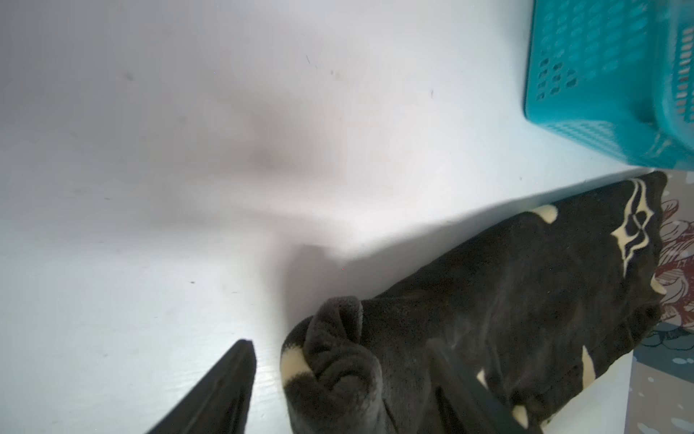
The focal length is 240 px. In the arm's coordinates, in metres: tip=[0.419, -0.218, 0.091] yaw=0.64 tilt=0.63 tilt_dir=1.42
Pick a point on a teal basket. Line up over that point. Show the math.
Teal basket: at (609, 76)
Going straight down, the gripper lands at: (292, 290)
Offset right in the image ≈ 0.234 m
Offset up in the image ≈ 0.149 m
Image right, in the arm's axes = (cos(yaw), sin(yaw)) = (cos(0.64), sin(0.64)) = (0.802, 0.597)
Image up, in the arm's axes = (-sin(yaw), cos(yaw)) = (-0.597, 0.802)
Move = offset right · image right + offset up · image up = 0.234 · (0.802, 0.597) + 0.149 · (-0.597, 0.802) = (0.099, 0.259) m
Target = tip + move = (0.419, -0.218) + (0.099, 0.259) = (0.518, 0.041) m
Length of the move = √(0.099² + 0.259²) = 0.277 m
Lined up before moving (within 0.02 m)? 0.277 ≥ 0.02, so no
